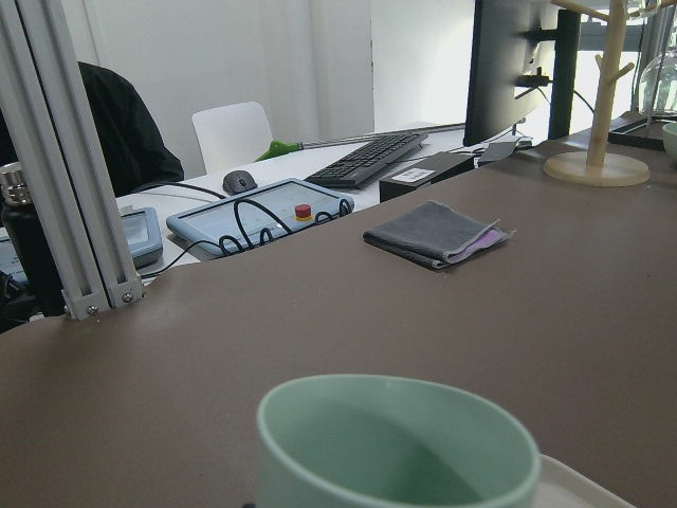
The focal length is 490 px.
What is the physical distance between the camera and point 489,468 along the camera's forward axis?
0.15 metres

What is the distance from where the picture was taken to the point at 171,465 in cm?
30.8

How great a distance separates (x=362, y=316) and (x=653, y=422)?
229 mm

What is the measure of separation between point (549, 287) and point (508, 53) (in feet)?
1.83

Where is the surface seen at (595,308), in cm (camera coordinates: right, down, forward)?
(22.6, 4.6, 43.4)

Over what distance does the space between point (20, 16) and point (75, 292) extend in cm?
23.1

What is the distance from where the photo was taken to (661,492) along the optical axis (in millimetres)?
269

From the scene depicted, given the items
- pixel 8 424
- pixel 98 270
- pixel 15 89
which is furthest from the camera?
pixel 98 270

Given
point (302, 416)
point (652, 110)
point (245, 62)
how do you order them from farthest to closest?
point (245, 62), point (652, 110), point (302, 416)

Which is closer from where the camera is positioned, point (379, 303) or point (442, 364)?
point (442, 364)

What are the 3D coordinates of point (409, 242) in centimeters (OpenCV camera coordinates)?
(7.9, -1.6, 54.7)

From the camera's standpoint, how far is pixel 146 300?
0.49 m

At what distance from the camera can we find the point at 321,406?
6.40 inches

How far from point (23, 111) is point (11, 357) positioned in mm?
205

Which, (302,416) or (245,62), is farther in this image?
(245,62)

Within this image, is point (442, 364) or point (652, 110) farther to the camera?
point (652, 110)

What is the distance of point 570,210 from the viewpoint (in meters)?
0.64

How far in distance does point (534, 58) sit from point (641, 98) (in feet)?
0.72

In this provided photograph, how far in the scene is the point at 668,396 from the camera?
0.33 m

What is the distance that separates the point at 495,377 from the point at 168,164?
1.29 metres

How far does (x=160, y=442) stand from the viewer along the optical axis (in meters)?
0.32

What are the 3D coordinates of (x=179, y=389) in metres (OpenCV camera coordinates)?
(-0.120, 0.100, 0.370)

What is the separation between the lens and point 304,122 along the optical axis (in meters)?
2.56
